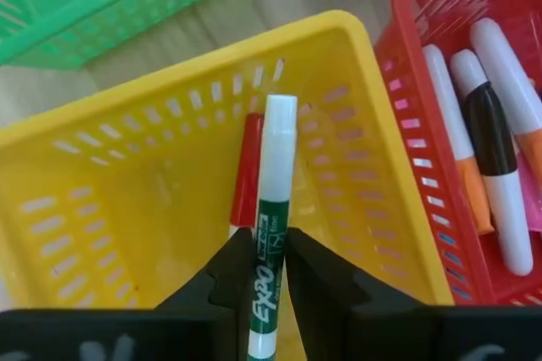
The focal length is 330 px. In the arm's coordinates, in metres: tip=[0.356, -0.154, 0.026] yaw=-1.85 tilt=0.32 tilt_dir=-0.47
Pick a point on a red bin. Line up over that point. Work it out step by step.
Red bin: at (430, 165)
Where the gripper would land: (268, 238)
Gap right in the image ≈ 0.049 m
Gap up in the image ≈ 0.024 m
Image right, in the arm's axes = (cos(yaw), sin(yaw)) = (cos(-1.85), sin(-1.85)) = (-0.276, -0.961)
Image up, in the arm's axes = (-sin(yaw), cos(yaw)) = (0.961, -0.276)
Move = gap right × image right + gap up × image up = 0.049 × (-0.276, -0.961) + 0.024 × (0.961, -0.276) = (0.010, -0.054) m
Goal = tip + move = (0.356, -0.154) + (0.010, -0.054) = (0.366, -0.208) m
Length of the move = √(0.010² + (-0.054)²) = 0.055 m
Lined up before moving (within 0.02 m)? 0.055 ≥ 0.02, so no
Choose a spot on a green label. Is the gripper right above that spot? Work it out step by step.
Green label: at (268, 201)
Where the gripper would land: (268, 238)
Gap right in the image ≈ -0.002 m
Gap up in the image ≈ 0.013 m
Image right, in the arm's axes = (cos(yaw), sin(yaw)) = (cos(-1.85), sin(-1.85)) = (-0.276, -0.961)
Image up, in the arm's axes = (-sin(yaw), cos(yaw)) = (0.961, -0.276)
Move = gap right × image right + gap up × image up = -0.002 × (-0.276, -0.961) + 0.013 × (0.961, -0.276) = (0.013, -0.002) m
Goal = tip + move = (0.356, -0.154) + (0.013, -0.002) = (0.369, -0.156) m
Length of the move = √(0.013² + (-0.002)²) = 0.013 m
Lined up (within 0.02 m)? 0.013 < 0.02, so yes
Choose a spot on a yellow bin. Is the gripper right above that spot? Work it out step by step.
Yellow bin: at (115, 201)
Where the gripper would land: (268, 238)
Gap right in the image ≈ -0.060 m
Gap up in the image ≈ 0.009 m
Image right, in the arm's axes = (cos(yaw), sin(yaw)) = (cos(-1.85), sin(-1.85)) = (-0.276, -0.961)
Image up, in the arm's axes = (-sin(yaw), cos(yaw)) = (0.961, -0.276)
Move = gap right × image right + gap up × image up = -0.060 × (-0.276, -0.961) + 0.009 × (0.961, -0.276) = (0.025, 0.055) m
Goal = tip + move = (0.356, -0.154) + (0.025, 0.055) = (0.381, -0.099) m
Length of the move = √(0.025² + 0.055²) = 0.060 m
Lined up (within 0.02 m)? 0.060 ≥ 0.02, so no
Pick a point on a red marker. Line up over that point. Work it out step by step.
Red marker: at (246, 171)
Where the gripper would land: (268, 238)
Gap right in the image ≈ -0.005 m
Gap up in the image ≈ 0.021 m
Image right, in the arm's axes = (cos(yaw), sin(yaw)) = (cos(-1.85), sin(-1.85)) = (-0.276, -0.961)
Image up, in the arm's axes = (-sin(yaw), cos(yaw)) = (0.961, -0.276)
Move = gap right × image right + gap up × image up = -0.005 × (-0.276, -0.961) + 0.021 × (0.961, -0.276) = (0.022, -0.001) m
Goal = tip + move = (0.356, -0.154) + (0.022, -0.001) = (0.378, -0.155) m
Length of the move = √(0.022² + (-0.001)²) = 0.022 m
Lined up before moving (within 0.02 m)? 0.022 ≥ 0.02, so no
